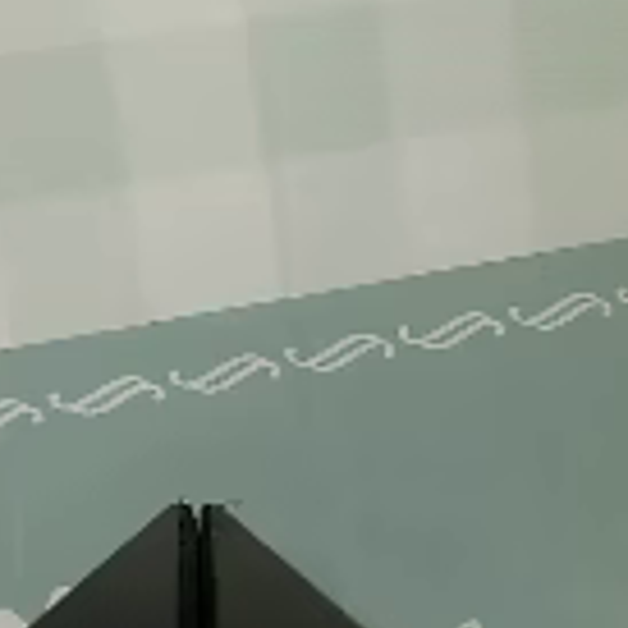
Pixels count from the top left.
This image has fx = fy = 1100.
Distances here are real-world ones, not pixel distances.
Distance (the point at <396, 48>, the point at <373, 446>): 11.7 centimetres
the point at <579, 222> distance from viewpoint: 34.6 centimetres
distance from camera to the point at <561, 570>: 35.6 centimetres
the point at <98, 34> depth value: 30.0 centimetres
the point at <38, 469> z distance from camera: 30.7 centimetres
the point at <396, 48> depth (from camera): 32.4 centimetres
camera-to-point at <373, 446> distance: 33.5 centimetres
